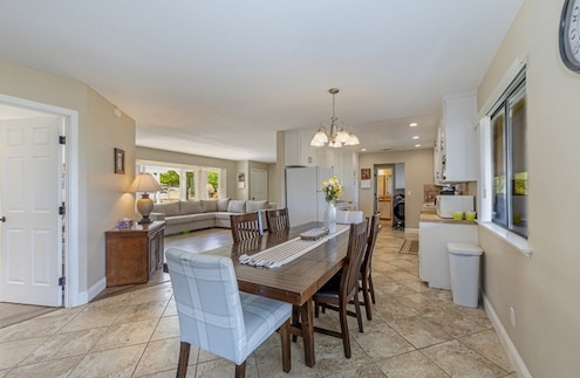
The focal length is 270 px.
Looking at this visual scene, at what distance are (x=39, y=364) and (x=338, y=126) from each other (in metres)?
4.54

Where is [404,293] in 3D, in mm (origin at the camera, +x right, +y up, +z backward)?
(1322, -1205, -3138)

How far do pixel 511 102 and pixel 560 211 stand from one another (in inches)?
54.6

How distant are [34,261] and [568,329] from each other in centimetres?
432

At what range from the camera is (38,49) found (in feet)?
7.41

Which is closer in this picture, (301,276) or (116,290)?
(301,276)

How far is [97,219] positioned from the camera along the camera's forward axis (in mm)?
3273

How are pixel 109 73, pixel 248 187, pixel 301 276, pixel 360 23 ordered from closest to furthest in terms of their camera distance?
1. pixel 301 276
2. pixel 360 23
3. pixel 109 73
4. pixel 248 187

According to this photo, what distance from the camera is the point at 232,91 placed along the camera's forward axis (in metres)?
3.18

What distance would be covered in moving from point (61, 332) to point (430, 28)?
12.6ft

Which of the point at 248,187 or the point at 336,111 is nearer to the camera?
the point at 336,111

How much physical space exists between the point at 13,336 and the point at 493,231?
4157 millimetres

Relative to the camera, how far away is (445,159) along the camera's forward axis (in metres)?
3.44

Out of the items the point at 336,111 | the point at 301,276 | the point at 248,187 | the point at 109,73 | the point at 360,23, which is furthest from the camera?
the point at 248,187

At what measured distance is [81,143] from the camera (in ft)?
9.69

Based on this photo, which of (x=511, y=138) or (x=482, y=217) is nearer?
(x=511, y=138)

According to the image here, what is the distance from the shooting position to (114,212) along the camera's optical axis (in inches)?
145

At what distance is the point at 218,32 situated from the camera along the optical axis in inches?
78.5

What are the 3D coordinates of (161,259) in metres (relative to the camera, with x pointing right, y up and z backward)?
(-2.07, -1.13, -4.37)

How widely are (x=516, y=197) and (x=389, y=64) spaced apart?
153 centimetres

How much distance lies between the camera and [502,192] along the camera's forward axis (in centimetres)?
252

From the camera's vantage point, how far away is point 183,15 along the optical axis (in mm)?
1807

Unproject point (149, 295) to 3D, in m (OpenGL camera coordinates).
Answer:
(-1.63, -1.24, -3.15)
